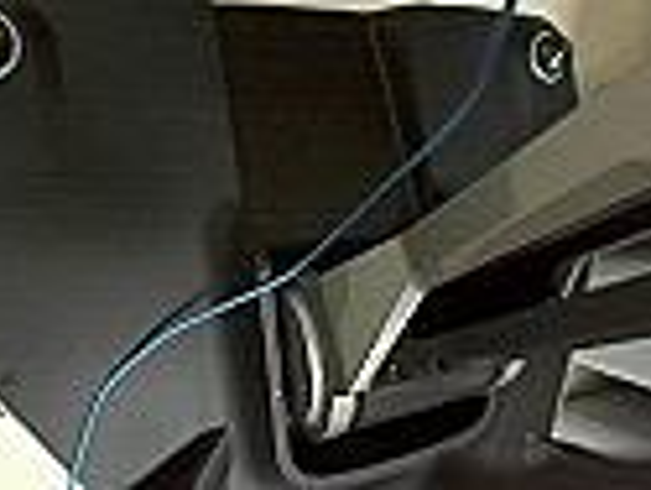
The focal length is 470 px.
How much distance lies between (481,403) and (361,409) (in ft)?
0.547

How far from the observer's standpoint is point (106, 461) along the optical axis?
1.068 feet

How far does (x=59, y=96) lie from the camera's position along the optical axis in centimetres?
34.1

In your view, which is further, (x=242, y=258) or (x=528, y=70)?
(x=528, y=70)

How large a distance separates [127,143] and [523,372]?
436 millimetres

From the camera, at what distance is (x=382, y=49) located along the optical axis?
0.504m

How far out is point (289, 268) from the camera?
1.399ft

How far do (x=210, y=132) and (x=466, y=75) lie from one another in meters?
0.286

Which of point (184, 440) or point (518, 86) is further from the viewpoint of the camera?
point (518, 86)

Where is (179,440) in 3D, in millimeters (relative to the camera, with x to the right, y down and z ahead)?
(-108, 145, 344)

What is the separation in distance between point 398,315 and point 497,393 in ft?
0.654

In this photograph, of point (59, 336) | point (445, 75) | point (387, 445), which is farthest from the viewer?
point (445, 75)

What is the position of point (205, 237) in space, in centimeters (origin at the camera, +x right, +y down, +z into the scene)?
(-9.5, -0.6, 36.7)

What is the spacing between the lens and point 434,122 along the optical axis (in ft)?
1.589

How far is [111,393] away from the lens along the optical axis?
33.1cm

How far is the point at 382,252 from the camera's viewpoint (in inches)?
12.46

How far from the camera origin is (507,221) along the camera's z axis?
20.5 cm

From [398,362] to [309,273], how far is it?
9.0 centimetres

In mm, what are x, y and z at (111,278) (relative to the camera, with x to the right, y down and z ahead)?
(-159, 25, 341)

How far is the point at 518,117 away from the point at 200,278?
0.389m

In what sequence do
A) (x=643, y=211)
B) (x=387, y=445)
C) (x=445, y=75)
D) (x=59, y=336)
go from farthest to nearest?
(x=445, y=75) > (x=387, y=445) > (x=59, y=336) > (x=643, y=211)

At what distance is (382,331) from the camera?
0.316 metres

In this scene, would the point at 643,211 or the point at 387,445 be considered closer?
the point at 643,211
